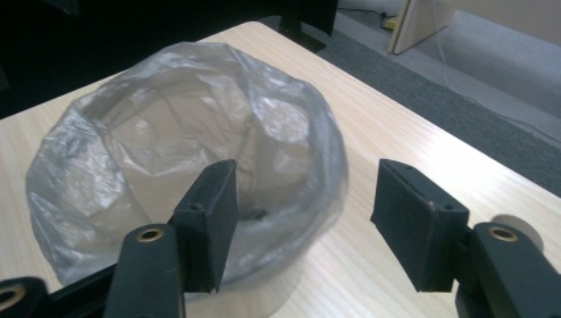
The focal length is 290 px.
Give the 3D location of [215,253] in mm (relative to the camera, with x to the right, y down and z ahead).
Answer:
(-16, 23, 71)

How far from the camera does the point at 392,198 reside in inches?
3.43

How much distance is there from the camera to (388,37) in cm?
175.1

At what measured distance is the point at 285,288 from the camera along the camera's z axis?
0.26m

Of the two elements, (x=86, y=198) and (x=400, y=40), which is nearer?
(x=86, y=198)

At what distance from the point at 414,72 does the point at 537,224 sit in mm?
1422

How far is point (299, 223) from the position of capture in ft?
0.47

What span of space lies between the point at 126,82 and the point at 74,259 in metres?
0.11

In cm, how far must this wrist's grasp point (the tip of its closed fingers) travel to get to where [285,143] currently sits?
5.7

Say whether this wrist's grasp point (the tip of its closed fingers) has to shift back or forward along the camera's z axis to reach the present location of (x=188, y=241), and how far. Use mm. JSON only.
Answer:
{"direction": "back", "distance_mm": 45}

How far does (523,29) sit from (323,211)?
60.68 inches

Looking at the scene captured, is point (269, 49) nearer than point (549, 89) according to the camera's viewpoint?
Yes

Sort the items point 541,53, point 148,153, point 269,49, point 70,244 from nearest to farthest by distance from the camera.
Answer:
point 70,244 < point 148,153 < point 269,49 < point 541,53

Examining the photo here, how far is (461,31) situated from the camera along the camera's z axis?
1.82 m

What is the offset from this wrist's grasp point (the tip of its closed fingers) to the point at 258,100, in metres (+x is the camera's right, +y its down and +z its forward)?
(-0.022, -0.043, 0.064)

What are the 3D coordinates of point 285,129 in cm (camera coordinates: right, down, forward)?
(0.3, -1.8, 17.0)

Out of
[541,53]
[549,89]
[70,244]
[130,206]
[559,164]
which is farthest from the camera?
[541,53]

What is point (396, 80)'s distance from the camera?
1497 mm

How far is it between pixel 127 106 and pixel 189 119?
0.134 ft

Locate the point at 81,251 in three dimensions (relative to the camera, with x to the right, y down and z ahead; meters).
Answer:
(-0.104, 0.048, 0.150)

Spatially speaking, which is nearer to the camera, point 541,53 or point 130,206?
point 130,206

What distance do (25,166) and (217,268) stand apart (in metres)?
0.41

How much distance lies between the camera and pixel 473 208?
316 millimetres

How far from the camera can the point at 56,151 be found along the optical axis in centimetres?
16.5

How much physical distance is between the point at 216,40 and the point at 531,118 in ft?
4.97

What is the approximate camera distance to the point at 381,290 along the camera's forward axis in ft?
0.86

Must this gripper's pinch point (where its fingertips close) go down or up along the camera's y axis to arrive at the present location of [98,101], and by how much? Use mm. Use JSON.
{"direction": "up", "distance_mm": 44}
